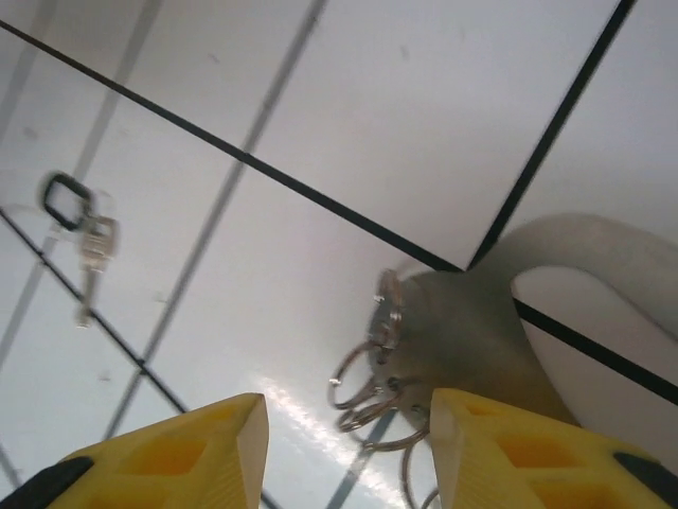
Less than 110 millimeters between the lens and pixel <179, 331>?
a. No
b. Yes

a.

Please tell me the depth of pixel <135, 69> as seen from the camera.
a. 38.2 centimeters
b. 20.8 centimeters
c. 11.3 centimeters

b.

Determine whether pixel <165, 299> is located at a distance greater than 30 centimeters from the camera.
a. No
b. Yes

a.

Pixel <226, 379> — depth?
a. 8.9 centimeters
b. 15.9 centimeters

b.

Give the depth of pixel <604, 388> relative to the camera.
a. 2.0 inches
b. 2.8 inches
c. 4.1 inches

c.

